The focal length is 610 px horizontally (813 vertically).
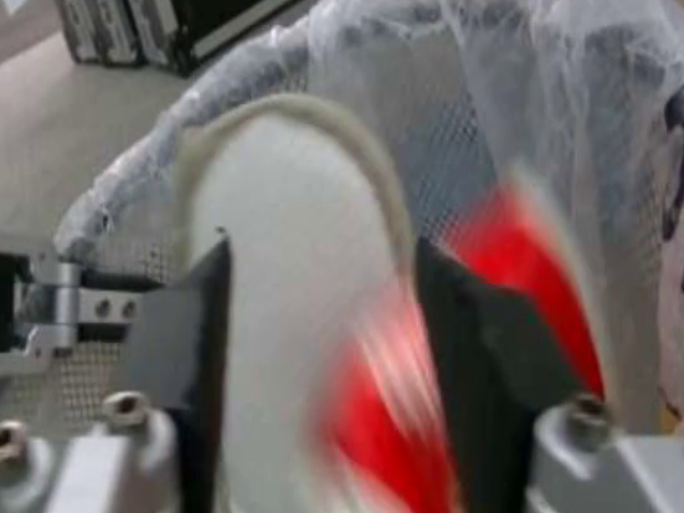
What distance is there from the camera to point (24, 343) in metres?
0.17

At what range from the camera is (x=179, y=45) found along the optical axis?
5.002 ft

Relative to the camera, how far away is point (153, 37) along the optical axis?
5.154ft

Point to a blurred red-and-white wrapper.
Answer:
[392,430]

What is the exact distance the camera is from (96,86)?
1.74 metres

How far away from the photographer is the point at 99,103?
1.61 metres

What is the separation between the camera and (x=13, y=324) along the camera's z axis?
170mm
